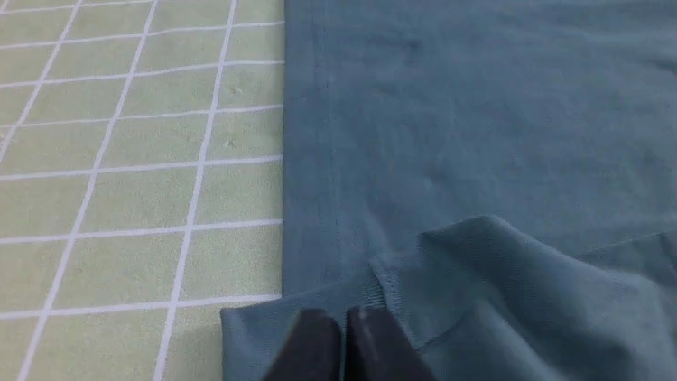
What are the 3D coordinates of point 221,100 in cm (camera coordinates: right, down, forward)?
(-5.6, -4.3, 39.1)

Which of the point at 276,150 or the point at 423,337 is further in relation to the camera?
the point at 276,150

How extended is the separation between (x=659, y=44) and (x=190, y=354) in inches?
10.23

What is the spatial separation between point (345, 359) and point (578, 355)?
17.8 centimetres

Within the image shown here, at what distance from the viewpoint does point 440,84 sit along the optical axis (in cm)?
38.0

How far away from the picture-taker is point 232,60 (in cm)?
41.6

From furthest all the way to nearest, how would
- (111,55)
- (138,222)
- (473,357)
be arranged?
(111,55)
(138,222)
(473,357)

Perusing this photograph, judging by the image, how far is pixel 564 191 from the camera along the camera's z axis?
1.047ft

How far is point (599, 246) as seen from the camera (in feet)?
0.974

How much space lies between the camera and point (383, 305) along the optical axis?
0.927 ft

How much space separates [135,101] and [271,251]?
0.130 m

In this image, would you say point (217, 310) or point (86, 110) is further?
point (86, 110)

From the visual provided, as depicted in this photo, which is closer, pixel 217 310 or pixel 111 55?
pixel 217 310

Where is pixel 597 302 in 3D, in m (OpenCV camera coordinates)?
(0.085, 0.037, 0.273)

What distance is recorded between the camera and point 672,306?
10.81 inches

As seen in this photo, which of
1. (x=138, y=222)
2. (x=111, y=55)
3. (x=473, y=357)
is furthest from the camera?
(x=111, y=55)

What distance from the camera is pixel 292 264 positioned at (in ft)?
0.997

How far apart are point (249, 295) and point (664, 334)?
141 mm

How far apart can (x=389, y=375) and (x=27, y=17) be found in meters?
0.439

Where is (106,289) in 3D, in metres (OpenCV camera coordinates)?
(-0.087, 0.037, 0.306)

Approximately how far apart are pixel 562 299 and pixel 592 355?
0.020 m

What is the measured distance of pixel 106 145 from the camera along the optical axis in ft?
1.222

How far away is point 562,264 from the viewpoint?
0.281 m
